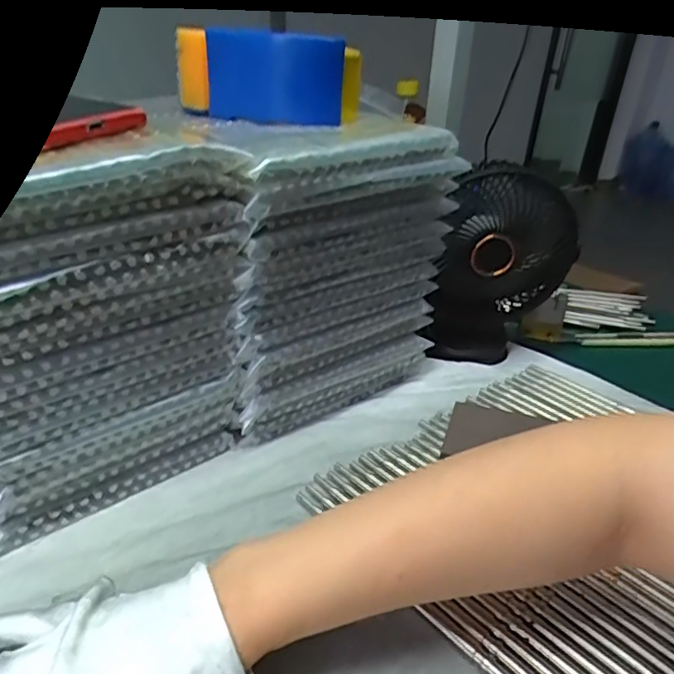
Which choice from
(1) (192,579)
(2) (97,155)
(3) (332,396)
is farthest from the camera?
(3) (332,396)

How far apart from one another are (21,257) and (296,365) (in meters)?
0.212

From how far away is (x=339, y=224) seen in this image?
415 millimetres

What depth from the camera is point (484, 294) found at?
22.40 inches

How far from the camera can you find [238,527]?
1.265ft

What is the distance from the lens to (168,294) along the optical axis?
36.6 cm

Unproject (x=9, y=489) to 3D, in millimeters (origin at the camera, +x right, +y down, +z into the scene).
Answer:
(-195, 91, 350)

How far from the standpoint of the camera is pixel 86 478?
0.394 meters

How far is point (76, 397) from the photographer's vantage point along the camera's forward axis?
0.358 meters

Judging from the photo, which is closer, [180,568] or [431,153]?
[180,568]

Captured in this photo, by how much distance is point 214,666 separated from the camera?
257 millimetres

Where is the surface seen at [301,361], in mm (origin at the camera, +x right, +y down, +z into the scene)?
(-27, 19, 456)

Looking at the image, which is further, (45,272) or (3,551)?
(3,551)

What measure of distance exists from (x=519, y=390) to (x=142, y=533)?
338 mm

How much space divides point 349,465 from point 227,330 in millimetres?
136

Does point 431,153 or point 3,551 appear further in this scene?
point 431,153

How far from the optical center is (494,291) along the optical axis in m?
0.563

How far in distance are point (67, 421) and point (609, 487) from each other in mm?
302

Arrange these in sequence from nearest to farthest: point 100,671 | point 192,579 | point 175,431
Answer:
1. point 100,671
2. point 192,579
3. point 175,431

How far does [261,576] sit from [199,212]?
0.701 ft

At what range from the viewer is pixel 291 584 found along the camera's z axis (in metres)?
0.266

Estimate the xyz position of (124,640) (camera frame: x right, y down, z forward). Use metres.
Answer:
(-0.098, 0.139, 0.271)

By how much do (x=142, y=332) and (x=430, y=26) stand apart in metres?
0.549
